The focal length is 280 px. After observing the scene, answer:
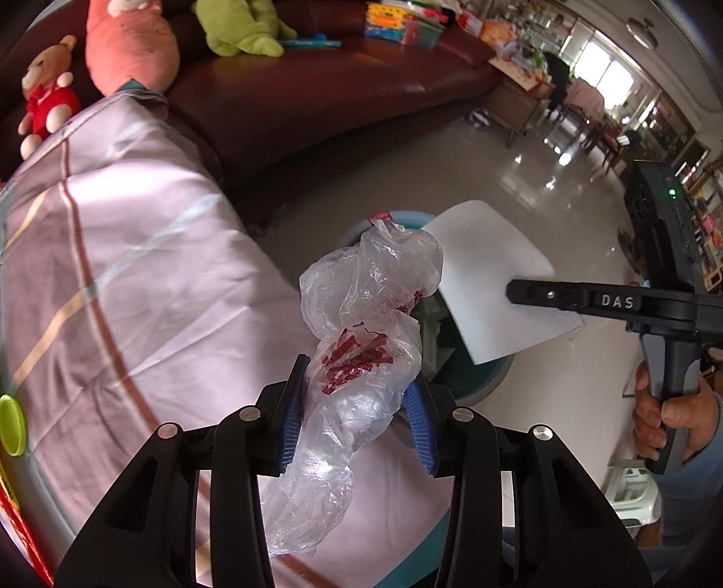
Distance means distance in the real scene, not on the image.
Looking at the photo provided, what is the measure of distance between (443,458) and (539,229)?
1.45 meters

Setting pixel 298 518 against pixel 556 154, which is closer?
pixel 298 518

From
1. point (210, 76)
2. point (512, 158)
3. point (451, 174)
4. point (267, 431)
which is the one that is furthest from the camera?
point (512, 158)

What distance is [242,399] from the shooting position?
0.14 meters

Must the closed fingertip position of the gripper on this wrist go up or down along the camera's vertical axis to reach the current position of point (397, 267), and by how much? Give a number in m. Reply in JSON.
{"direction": "up", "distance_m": 0.045}

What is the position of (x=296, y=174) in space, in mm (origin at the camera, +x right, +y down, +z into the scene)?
(-139, -294, 628)

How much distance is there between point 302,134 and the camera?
1.667ft

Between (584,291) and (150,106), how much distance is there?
54.8 cm

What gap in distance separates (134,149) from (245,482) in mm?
316

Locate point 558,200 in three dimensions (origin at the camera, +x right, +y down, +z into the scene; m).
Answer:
(1.330, -0.609, 1.365)

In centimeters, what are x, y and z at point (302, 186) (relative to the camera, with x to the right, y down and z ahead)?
(-13.6, -28.8, 69.1)

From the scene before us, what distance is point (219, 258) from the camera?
18.0 cm

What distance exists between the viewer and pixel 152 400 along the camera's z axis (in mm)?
132

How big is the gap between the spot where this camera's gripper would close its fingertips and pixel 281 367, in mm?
53

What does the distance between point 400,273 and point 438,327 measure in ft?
0.96

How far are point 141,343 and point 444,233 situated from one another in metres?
0.22

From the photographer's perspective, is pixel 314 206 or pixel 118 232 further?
pixel 314 206

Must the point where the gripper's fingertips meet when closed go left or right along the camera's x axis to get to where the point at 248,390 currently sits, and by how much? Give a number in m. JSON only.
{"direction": "left", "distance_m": 0.061}

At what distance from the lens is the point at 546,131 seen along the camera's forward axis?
205.1 cm

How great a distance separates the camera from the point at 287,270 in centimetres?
74.6

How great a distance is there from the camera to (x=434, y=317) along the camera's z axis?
1.189 feet

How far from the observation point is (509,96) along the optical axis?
45.45 inches

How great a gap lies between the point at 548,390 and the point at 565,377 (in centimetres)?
12.8

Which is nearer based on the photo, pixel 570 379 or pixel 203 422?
pixel 203 422

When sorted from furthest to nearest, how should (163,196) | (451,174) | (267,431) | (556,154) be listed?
(556,154)
(451,174)
(163,196)
(267,431)

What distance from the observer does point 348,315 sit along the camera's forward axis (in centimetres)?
10.1

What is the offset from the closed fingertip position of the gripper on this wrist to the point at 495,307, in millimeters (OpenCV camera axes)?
(92, -27, 32)
